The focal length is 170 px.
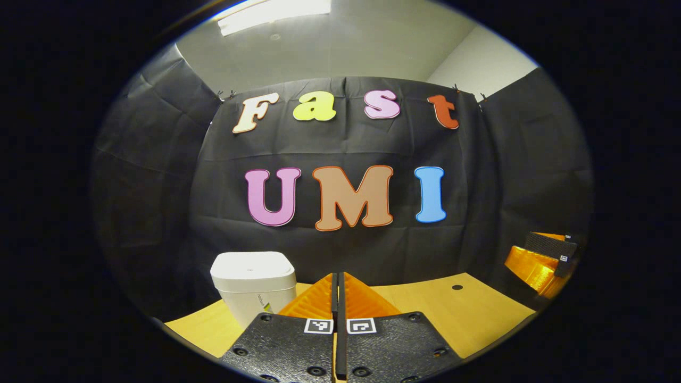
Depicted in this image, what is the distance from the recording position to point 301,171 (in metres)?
0.703

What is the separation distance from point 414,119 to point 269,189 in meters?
0.760

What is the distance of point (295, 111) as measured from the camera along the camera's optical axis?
0.763m

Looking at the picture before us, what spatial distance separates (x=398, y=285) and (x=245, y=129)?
1225 millimetres

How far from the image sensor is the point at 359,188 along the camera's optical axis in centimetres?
67.8

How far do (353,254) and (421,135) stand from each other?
66.4 centimetres

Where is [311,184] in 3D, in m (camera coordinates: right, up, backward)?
(-0.123, 0.043, -0.696)

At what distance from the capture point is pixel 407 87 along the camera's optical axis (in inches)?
26.58

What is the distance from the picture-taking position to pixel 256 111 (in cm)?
78.8

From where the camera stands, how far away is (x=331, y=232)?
0.691 metres

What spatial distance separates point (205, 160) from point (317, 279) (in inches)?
39.30

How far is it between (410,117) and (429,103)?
16.5 centimetres

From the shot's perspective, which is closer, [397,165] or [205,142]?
[397,165]

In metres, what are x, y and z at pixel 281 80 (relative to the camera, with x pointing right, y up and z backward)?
(-0.792, 1.704, -1.638)

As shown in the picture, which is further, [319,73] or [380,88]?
[319,73]

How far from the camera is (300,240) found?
69.9cm

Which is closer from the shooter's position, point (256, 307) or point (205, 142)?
point (256, 307)

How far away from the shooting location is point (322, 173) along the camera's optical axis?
2.195 feet

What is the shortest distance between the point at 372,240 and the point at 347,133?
547 mm

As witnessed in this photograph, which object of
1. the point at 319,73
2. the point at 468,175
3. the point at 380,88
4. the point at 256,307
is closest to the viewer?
the point at 256,307

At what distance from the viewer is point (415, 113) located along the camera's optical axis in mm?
654

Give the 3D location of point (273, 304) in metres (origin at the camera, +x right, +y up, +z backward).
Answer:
(-0.152, -0.283, -0.275)

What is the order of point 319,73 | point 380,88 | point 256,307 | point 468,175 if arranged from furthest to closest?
point 319,73
point 380,88
point 468,175
point 256,307
